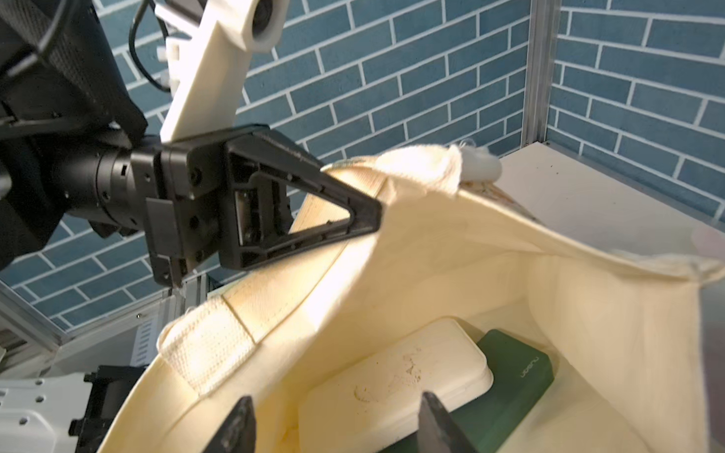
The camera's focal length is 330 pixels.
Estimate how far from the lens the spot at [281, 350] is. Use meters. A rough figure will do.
about 0.17 meters
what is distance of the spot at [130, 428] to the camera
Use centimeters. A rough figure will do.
about 15 centimeters
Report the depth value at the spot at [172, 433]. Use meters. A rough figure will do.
about 0.16 meters
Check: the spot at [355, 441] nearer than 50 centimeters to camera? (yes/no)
yes
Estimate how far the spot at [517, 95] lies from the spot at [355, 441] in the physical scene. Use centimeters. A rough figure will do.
about 66 centimeters
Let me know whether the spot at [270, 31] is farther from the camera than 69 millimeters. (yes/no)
yes
